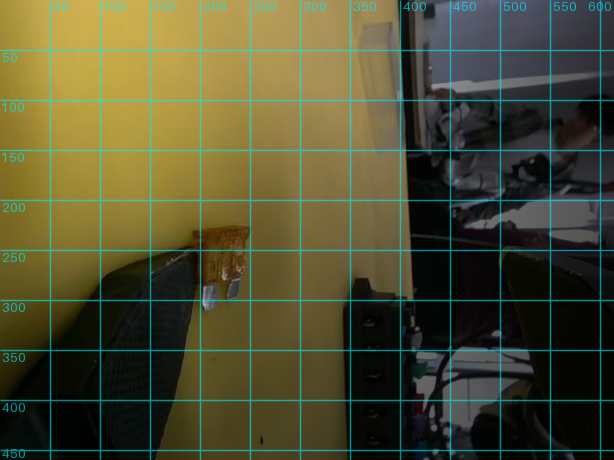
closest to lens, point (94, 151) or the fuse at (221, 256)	point (94, 151)
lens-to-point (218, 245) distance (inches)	3.9
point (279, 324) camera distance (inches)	5.4
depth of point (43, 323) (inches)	2.4
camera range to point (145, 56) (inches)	3.3
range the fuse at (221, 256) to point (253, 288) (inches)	1.0
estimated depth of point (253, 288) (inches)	4.8
